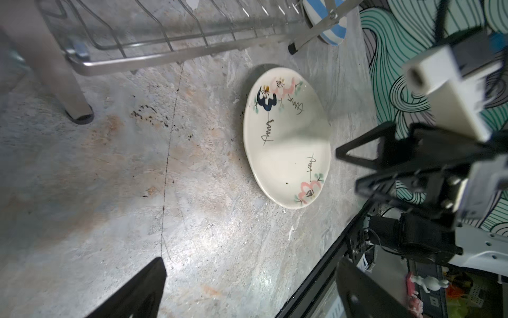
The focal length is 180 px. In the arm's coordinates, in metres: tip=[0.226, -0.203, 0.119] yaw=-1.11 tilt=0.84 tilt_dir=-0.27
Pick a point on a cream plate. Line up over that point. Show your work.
Cream plate: pixel (286, 126)
Going straight down, the gripper lands at: (183, 227)
Error right in the picture ≈ 0.159 m
Error up in the picture ≈ 0.130 m
Picture right, in the arm's axes = (cos(yaw), sin(yaw)) = (cos(-1.11), sin(-1.11)) = (0.445, -0.896)
Picture up, in the arm's axes = (-sin(yaw), cos(yaw)) = (0.896, 0.445)
Move = error right * picture right + error up * picture up = 0.159 * (0.445, -0.896) + 0.130 * (0.896, 0.445) = (0.187, -0.085) m
New position = tip + move = (0.226, -0.203) + (0.187, -0.085) = (0.413, -0.288) m
Distance to move = sqrt(0.187^2 + (-0.085)^2) = 0.205 m
Lined up already (within 0.02 m)? 0.205 >= 0.02, so no
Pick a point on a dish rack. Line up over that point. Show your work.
Dish rack: pixel (75, 33)
Going straight down, the gripper lands at: (183, 227)
Error right in the picture ≈ -0.092 m
Error up in the picture ≈ 0.152 m
Picture right, in the arm's axes = (cos(yaw), sin(yaw)) = (cos(-1.11), sin(-1.11)) = (0.445, -0.896)
Picture up, in the arm's axes = (-sin(yaw), cos(yaw)) = (0.896, 0.445)
Move = error right * picture right + error up * picture up = -0.092 * (0.445, -0.896) + 0.152 * (0.896, 0.445) = (0.095, 0.150) m
New position = tip + move = (0.226, -0.203) + (0.095, 0.150) = (0.321, -0.053) m
Distance to move = sqrt(0.095^2 + 0.150^2) = 0.178 m
Lined up already (within 0.02 m)? 0.178 >= 0.02, so no
